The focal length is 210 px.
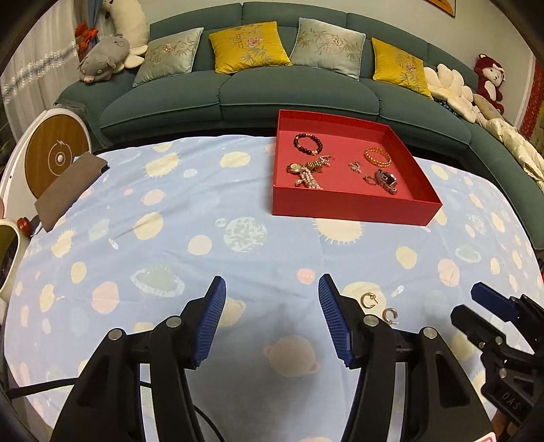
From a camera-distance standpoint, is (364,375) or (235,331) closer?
(364,375)

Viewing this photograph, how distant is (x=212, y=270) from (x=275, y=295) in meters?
0.072

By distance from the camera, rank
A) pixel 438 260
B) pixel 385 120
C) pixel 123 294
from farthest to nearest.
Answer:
1. pixel 385 120
2. pixel 438 260
3. pixel 123 294

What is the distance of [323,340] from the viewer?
17.5 cm

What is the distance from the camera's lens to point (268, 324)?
185 millimetres

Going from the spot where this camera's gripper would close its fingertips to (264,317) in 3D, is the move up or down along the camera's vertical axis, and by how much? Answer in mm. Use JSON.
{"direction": "down", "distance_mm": 51}

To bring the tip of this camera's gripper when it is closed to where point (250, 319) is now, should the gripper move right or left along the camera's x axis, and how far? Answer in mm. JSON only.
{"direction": "left", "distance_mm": 21}

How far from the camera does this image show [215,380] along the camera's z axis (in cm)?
14.8

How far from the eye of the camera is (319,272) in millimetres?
220

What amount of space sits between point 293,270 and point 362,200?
0.378ft

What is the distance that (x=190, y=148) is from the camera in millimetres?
358

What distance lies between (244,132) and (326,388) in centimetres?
111.6

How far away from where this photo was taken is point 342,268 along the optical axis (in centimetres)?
22.2

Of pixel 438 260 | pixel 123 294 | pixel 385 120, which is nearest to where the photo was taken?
pixel 123 294

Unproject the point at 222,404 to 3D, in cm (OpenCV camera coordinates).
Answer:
(-4.5, 15.6, 13.4)

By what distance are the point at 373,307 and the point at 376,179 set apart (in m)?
0.220

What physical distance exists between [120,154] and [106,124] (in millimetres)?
745

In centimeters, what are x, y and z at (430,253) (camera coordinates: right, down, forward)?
(21.9, 3.5, 23.3)

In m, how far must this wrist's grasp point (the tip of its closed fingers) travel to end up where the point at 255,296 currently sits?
0.081

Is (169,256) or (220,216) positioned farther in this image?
(220,216)

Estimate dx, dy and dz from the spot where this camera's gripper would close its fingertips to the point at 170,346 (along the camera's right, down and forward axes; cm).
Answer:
(-3.7, 0.8, -6.9)

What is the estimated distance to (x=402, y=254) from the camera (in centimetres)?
23.2

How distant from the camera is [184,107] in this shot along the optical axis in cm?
74.5

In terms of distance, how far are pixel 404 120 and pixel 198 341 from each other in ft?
3.527

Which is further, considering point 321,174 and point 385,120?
point 385,120

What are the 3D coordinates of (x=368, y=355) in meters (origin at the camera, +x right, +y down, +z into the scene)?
(0.034, 0.046, 0.060)

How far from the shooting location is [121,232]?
242 mm
